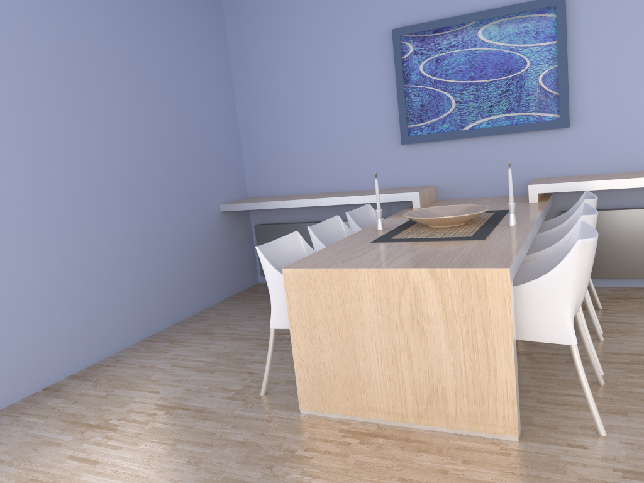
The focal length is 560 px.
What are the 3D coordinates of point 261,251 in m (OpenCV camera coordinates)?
(-0.31, 0.05, 2.90)

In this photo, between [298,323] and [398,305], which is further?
[298,323]

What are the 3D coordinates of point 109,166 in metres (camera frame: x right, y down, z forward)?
(-1.47, -0.51, 3.85)

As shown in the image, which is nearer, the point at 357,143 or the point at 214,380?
the point at 214,380

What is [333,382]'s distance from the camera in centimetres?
257

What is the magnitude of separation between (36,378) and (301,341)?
5.87ft

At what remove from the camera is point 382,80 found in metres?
4.57

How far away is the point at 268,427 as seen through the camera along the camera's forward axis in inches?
102

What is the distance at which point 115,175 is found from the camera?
3896 millimetres

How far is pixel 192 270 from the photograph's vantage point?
15.1 feet

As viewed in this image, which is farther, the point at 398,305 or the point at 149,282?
the point at 149,282

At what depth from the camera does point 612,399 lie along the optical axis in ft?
8.17

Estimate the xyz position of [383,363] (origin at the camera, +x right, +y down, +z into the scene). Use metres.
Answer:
(0.27, 0.53, 2.44)

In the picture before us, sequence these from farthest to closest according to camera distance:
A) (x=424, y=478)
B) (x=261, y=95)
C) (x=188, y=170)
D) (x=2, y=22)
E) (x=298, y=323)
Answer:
(x=261, y=95) > (x=188, y=170) > (x=2, y=22) > (x=298, y=323) > (x=424, y=478)

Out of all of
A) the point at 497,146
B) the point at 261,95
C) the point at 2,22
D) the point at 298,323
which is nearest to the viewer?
the point at 298,323

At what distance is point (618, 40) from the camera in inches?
150

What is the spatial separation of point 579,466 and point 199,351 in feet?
7.94

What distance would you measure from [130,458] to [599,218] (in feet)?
11.2

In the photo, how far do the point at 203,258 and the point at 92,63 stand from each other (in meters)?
1.75

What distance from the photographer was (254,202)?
483 cm

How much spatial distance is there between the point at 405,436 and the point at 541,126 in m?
2.67

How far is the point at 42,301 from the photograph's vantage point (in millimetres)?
3365

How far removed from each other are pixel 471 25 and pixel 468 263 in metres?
2.56
